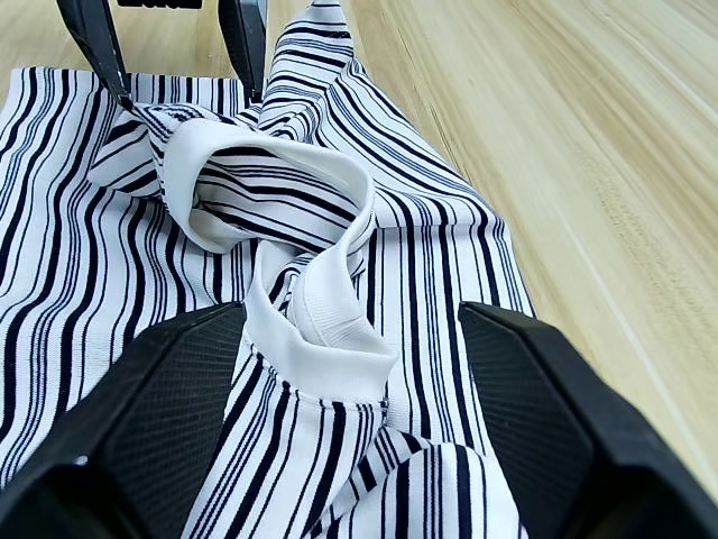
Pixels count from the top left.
Seen from the camera, the spot at (342, 514) lies at a depth of 0.111 m.
The spot at (627, 69) has a depth from the camera of 0.322 m.
The spot at (498, 422) has a depth from the camera of 0.077 m.
The depth of the spot at (332, 489) is 0.115 m.
The photo places the spot at (699, 124) at a depth of 0.283 m.
The range from the camera to the spot at (255, 201) is 0.153 m.
The z-distance from the camera to the spot at (530, 255) is 0.190 m.
